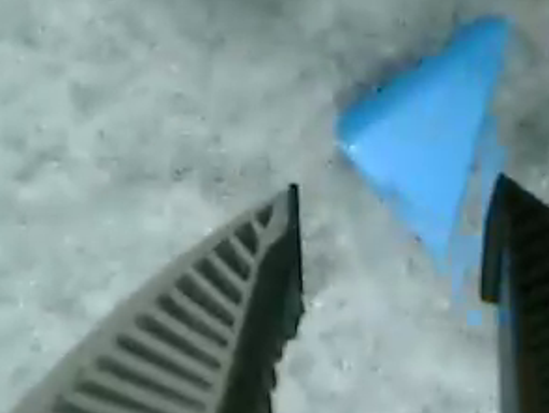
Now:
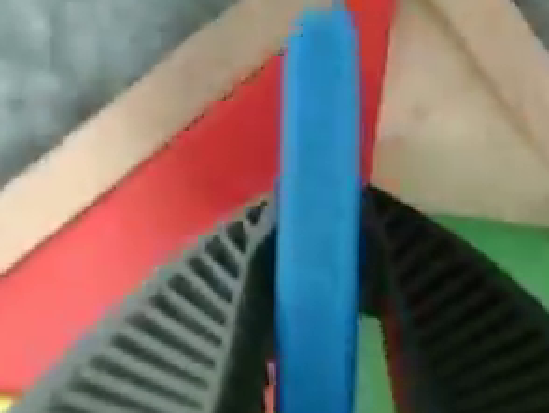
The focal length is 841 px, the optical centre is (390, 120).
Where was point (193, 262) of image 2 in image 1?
on the gripper
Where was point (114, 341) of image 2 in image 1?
on the gripper
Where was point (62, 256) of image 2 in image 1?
out of view
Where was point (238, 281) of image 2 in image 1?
on the gripper
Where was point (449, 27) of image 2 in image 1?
out of view
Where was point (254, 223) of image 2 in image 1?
on the gripper
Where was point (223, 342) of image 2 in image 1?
on the gripper
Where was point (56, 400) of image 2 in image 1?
on the gripper
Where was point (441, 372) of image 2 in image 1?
on the gripper
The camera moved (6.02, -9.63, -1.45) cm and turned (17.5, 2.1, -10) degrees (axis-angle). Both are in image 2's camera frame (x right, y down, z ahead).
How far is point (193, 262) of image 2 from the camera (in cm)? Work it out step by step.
Same point in image 1: it moves with the camera, so can't triangulate
Estimated depth ≈ 10.7 cm
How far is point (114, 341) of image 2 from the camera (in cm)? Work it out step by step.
Same point in image 1: it moves with the camera, so can't triangulate
Estimated depth ≈ 9.4 cm
